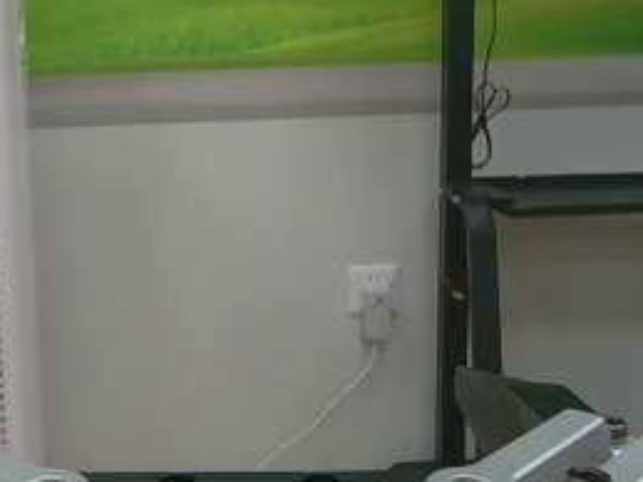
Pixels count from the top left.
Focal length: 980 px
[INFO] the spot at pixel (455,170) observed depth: 158 centimetres
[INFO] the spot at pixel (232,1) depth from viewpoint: 157 centimetres
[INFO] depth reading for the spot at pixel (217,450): 174 centimetres
